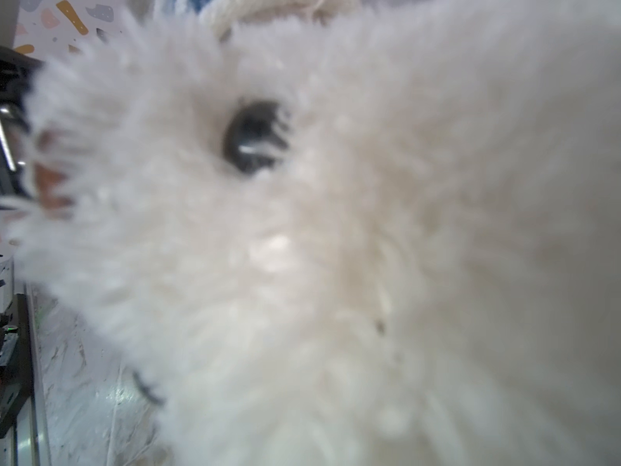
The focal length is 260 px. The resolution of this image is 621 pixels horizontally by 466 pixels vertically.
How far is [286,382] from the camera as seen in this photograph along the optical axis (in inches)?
1.54

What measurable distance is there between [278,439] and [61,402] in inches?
12.37

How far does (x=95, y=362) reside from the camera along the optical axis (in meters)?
0.227

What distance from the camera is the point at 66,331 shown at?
0.276 metres

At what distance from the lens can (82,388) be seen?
22.3 cm

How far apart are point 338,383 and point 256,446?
0.015 meters

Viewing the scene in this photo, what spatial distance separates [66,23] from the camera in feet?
1.575

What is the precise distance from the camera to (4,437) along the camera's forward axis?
262mm

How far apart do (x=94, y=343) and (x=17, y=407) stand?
12.5cm

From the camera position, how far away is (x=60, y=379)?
248 millimetres

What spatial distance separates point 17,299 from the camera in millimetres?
372

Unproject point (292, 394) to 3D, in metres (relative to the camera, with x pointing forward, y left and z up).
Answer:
(0.038, 0.003, -0.022)

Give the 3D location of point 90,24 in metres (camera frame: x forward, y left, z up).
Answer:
(0.501, 0.430, 0.382)

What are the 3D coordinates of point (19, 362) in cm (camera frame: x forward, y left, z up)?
(28.6, 32.2, -13.4)

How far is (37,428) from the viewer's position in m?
0.237
